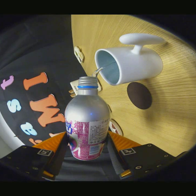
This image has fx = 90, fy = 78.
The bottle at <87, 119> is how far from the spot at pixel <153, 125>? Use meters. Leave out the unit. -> 0.230
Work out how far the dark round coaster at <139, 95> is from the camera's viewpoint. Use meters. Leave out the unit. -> 0.241
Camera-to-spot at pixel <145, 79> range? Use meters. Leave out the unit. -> 0.187
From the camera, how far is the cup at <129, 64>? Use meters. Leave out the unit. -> 0.115
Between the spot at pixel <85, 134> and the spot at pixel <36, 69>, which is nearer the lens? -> spot at pixel <85, 134>
